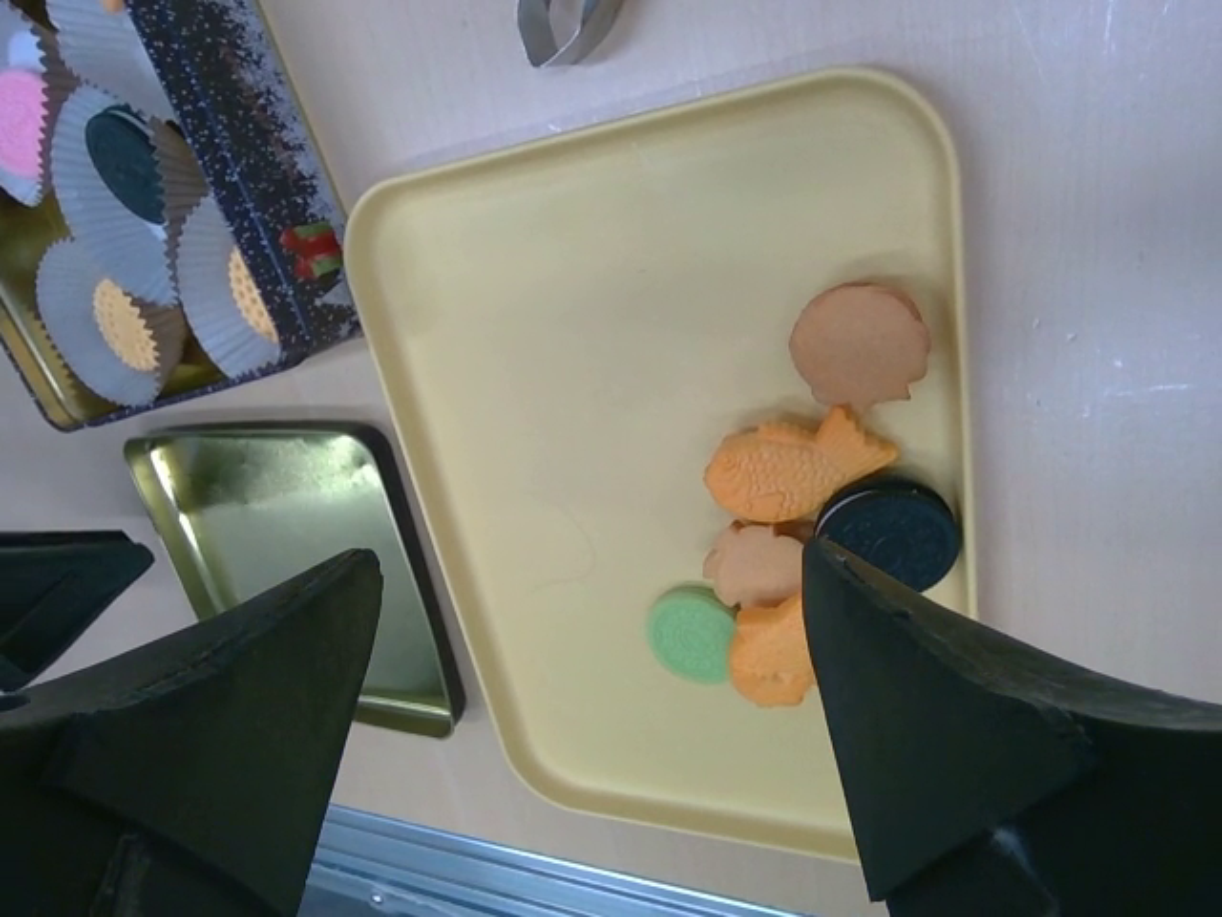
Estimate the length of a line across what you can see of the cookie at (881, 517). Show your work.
Actual size ≈ 4.3 cm
Edge pixels: (839, 494), (956, 558)
Size in the image = √((956 - 839)² + (558 - 494)²) = 133 px
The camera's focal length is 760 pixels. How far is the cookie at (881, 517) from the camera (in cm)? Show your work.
Depth = focal length × actual size / size in the image = 760 × 4.3 / 133 = 24.6 cm
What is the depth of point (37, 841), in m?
0.062
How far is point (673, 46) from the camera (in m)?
0.231
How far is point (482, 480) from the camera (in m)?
0.329
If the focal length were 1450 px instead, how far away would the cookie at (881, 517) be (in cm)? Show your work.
Depth = focal length × actual size / size in the image = 1450 × 4.3 / 133 = 46.9 cm
